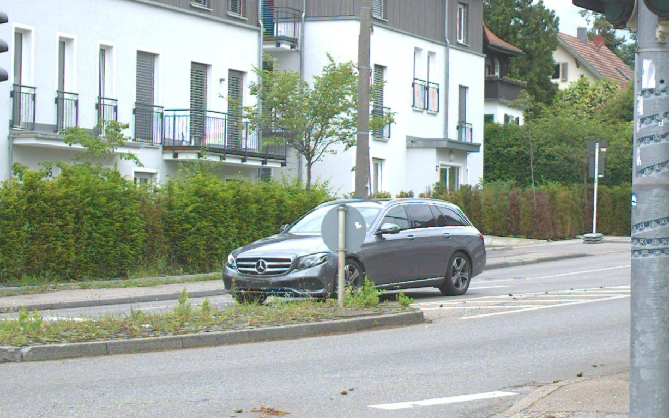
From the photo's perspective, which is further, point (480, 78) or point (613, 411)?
point (480, 78)

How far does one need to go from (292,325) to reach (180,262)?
15921 millimetres

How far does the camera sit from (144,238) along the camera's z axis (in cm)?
3480

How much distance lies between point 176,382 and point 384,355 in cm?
325

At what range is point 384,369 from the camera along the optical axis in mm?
16729

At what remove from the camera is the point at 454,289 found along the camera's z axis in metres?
29.6

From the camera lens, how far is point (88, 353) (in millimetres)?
17373

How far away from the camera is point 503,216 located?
5719 cm

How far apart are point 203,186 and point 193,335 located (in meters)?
23.0

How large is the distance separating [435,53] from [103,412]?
51.6m

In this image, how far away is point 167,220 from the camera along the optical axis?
35.5 metres

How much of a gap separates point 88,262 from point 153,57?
49.6 ft

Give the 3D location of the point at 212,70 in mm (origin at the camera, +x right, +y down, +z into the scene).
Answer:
(-3309, -3758, 51023)

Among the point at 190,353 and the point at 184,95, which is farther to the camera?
the point at 184,95

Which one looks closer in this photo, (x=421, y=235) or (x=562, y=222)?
(x=421, y=235)

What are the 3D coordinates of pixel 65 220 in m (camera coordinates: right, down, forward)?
(-4.75, 0.21, 33.18)

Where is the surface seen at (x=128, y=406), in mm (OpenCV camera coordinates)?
(-1507, 1432, 13679)

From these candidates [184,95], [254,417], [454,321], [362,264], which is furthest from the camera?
[184,95]

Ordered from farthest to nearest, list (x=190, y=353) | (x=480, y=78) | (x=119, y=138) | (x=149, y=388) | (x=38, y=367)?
(x=480, y=78)
(x=119, y=138)
(x=190, y=353)
(x=38, y=367)
(x=149, y=388)

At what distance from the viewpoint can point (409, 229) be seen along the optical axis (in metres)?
26.3

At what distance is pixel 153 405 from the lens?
1368cm

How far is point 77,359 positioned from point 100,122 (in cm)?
2876

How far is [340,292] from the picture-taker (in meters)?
25.2
